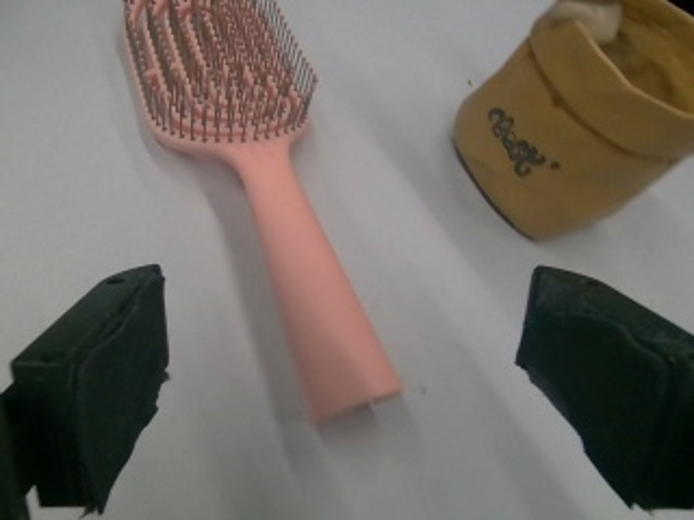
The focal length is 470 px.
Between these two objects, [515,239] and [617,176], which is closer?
[617,176]

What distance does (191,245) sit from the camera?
172mm

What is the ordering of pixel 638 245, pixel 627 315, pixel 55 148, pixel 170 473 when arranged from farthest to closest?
1. pixel 638 245
2. pixel 55 148
3. pixel 170 473
4. pixel 627 315

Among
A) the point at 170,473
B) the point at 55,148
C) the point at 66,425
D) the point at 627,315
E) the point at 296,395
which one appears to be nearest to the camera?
the point at 66,425

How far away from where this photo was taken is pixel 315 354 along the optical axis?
0.454ft

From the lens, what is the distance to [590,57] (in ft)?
0.542

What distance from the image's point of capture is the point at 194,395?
146mm

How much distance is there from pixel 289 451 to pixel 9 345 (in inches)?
3.67

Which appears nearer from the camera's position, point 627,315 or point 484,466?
point 627,315

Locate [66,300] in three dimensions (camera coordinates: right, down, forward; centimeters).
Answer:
(-9.4, 1.3, 14.9)

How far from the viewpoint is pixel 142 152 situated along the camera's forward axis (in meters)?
0.186

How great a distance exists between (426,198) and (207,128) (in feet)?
0.329

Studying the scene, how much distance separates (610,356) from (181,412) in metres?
0.117

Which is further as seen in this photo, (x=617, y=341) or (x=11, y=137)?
(x=11, y=137)

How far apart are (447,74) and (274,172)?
0.485 feet

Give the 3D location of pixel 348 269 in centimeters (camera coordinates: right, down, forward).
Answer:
(0.0, 0.4, 18.6)

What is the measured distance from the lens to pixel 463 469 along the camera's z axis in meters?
0.160

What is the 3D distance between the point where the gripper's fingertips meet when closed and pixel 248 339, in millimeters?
61

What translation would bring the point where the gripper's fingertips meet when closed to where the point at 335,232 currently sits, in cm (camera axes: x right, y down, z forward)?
(-0.3, -1.8, 8.1)

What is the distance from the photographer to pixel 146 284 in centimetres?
8.5

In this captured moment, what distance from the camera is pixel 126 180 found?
17.8cm

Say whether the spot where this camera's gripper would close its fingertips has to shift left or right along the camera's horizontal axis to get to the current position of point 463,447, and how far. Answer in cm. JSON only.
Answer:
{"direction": "right", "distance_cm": 4.1}

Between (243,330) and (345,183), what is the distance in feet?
0.272

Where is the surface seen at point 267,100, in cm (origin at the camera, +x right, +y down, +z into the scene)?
(-3.4, -6.7, 19.6)

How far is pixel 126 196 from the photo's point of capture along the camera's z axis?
6.86 inches

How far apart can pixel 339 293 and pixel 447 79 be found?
0.174 meters

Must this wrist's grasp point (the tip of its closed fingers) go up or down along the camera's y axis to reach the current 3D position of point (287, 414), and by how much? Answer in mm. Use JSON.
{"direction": "down", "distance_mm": 44}
